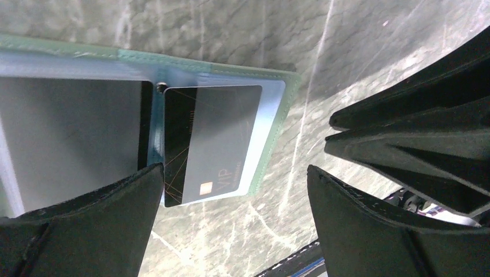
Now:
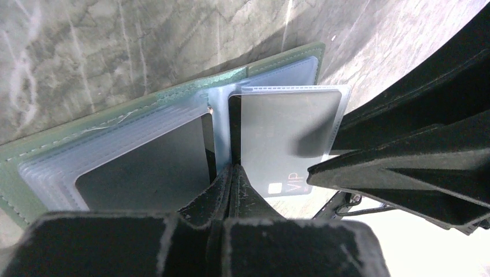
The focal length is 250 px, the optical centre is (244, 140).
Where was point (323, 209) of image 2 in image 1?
hidden
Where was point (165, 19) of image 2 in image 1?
out of view
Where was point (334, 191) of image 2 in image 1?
[383, 195]
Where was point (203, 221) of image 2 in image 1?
on the gripper
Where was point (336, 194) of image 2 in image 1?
[385, 199]
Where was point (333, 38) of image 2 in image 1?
[385, 23]
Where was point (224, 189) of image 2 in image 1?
on the gripper
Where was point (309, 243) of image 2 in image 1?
on the gripper
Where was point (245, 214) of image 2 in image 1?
on the gripper
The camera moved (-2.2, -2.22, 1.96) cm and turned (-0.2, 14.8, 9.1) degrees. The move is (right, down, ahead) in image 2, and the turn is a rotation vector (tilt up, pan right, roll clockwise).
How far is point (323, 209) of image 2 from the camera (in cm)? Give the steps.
In image 1: hidden, so can't triangulate
Estimated depth ~ 35.3 cm
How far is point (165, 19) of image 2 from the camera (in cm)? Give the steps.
In image 1: out of view, so can't triangulate
Estimated depth ~ 8.7 cm
